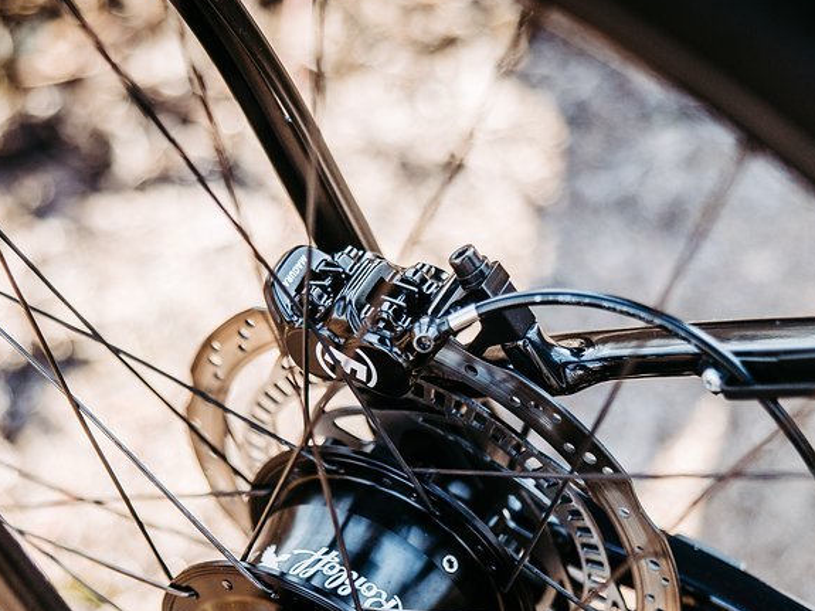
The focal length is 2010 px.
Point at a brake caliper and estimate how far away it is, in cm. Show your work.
Position in the image: (356, 315)
Edges: (265, 295), (427, 329)
Size in the image = √((427 − 265)² + (329 − 295)²) = 166 px
True size ≈ 4.8 cm
Depth = focal length × true size ÷ size in the image = 2010 × 4.8 ÷ 166 = 58.1 cm
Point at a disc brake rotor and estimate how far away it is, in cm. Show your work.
Position in the image: (508, 445)
Edges: (197, 353), (676, 577)
Size in the image = √((676 − 197)² + (577 − 353)²) = 529 px
True size ≈ 16.2 cm
Depth = focal length × true size ÷ size in the image = 2010 × 16.2 ÷ 529 = 61.6 cm
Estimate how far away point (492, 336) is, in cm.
57.7
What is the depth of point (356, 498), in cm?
63.1
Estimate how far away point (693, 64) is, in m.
0.42
